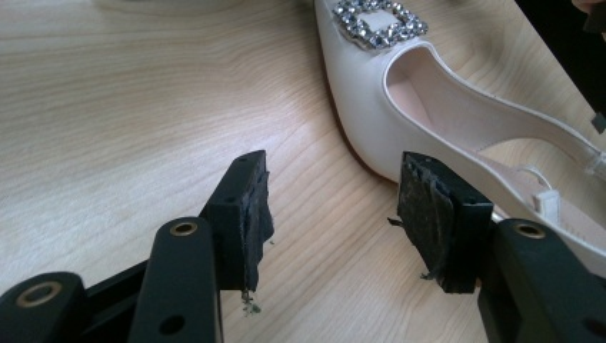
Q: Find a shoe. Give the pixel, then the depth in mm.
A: (443,122), 205 mm
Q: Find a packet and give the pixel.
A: I can't tell, because I don't see any packet.
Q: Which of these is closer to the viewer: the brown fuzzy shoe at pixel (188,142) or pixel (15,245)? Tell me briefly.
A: No brown fuzzy shoe in view, so I can't say.
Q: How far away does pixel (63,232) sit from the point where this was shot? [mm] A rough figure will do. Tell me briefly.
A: Maybe 110 mm.
